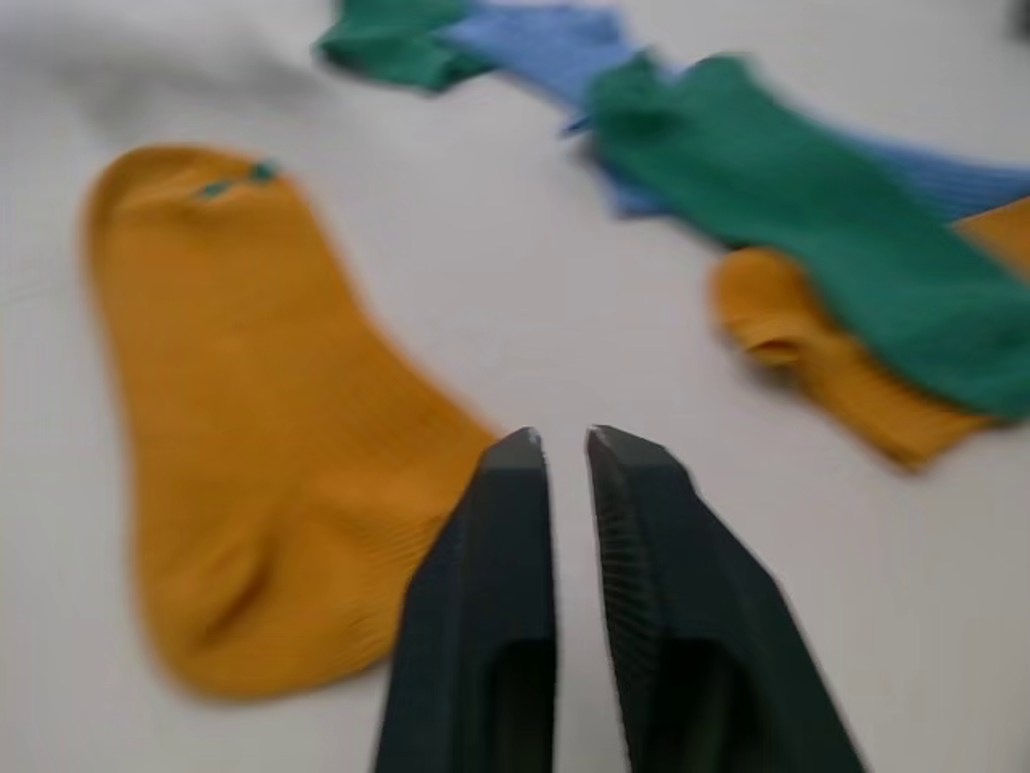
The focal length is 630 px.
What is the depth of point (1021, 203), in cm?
24.3
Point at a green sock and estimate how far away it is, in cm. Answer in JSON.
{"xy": [737, 165], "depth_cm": 23.9}
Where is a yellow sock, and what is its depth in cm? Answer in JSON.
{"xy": [306, 466], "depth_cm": 16.0}
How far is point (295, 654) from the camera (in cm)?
13.4
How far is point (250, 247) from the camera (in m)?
0.210
